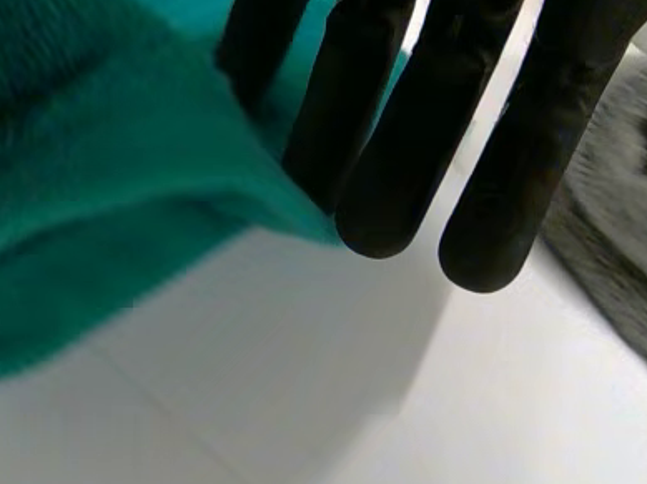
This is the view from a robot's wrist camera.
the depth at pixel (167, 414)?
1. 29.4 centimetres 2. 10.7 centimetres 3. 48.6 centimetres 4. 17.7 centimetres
2
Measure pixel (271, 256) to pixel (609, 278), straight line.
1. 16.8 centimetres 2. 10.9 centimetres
2
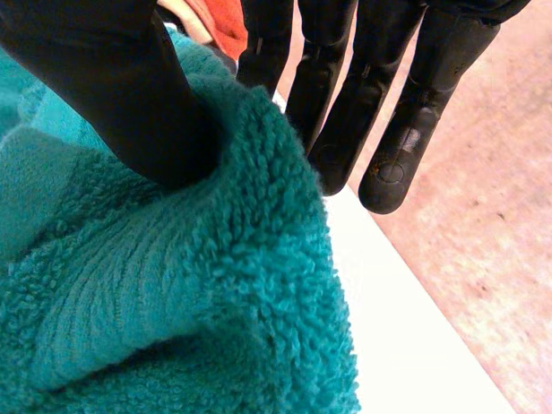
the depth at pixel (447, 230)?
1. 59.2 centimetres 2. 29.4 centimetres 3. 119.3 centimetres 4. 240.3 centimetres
1
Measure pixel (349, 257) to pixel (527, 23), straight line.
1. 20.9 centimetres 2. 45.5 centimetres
2
